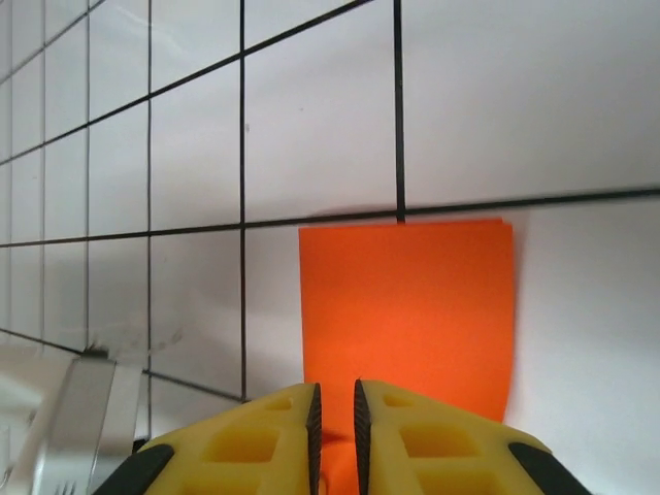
Query: Q: how far are the fingertips from the paper seen at (x=407, y=309) (cm)?
Result: Around 8.5 centimeters, I'd say.
